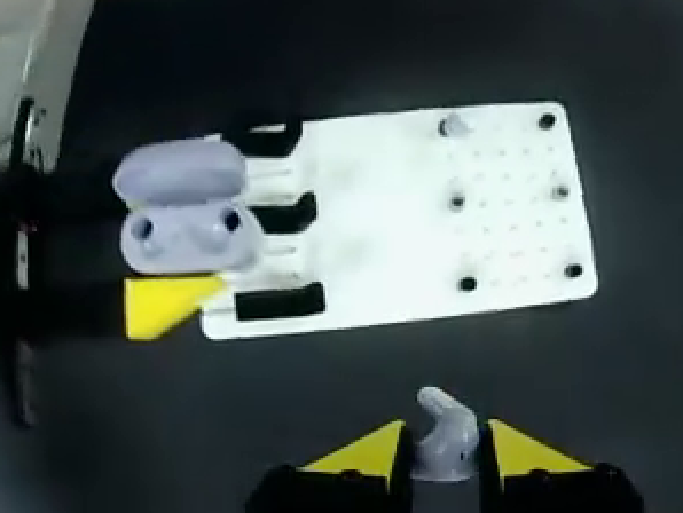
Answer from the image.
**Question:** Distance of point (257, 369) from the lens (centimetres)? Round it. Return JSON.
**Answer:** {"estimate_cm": 35}

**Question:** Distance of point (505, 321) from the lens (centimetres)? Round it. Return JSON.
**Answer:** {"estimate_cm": 33}

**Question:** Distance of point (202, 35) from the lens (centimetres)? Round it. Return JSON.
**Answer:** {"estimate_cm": 41}

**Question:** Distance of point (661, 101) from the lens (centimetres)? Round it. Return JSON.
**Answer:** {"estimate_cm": 34}

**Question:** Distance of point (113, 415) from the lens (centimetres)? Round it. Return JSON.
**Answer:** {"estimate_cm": 36}

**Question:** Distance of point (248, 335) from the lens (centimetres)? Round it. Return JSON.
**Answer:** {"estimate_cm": 35}

